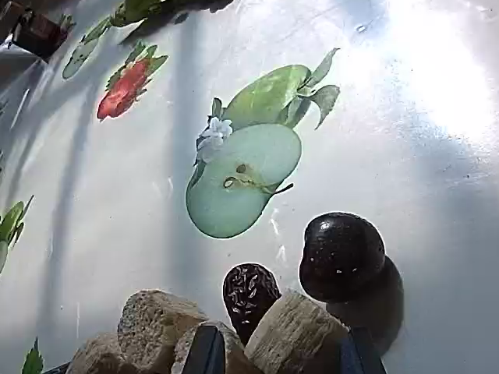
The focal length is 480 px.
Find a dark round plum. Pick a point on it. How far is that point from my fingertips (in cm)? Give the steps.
Where the fingertips would meet: pixel (282, 347), depth ≈ 12.9 cm
Dark round plum: pixel (344, 248), depth ≈ 13.2 cm
Forward = object depth - fingertip depth = 13.2 - 12.9 = 0.3 cm
Right of the fingertips ≈ 1.7 cm
Down from the fingertips ≈ -2.7 cm
Straight-line distance = √(forward² + right² + down²) = √(0.3² + 1.7² + (-2.7)²) = 3.2 cm
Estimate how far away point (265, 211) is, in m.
0.185
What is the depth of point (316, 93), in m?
0.202
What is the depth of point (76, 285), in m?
0.243
